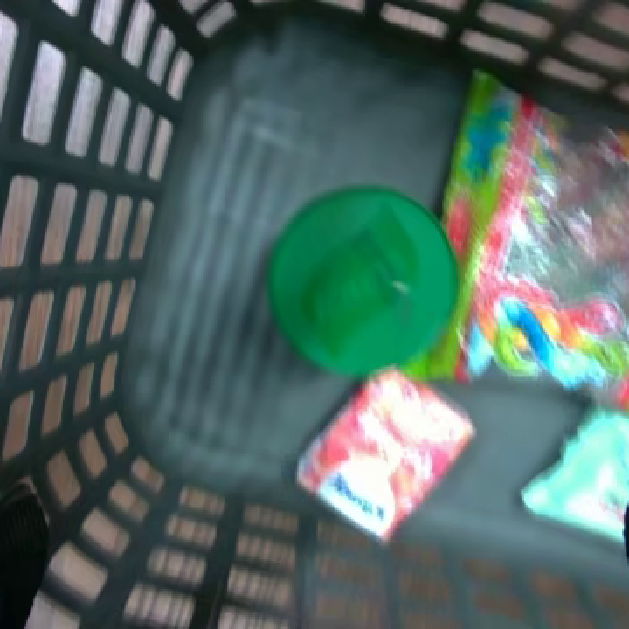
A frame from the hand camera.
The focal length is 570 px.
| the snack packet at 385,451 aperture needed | 0.072 m |
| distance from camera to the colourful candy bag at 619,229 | 0.251 m |
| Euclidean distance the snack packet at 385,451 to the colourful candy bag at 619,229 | 0.145 m |
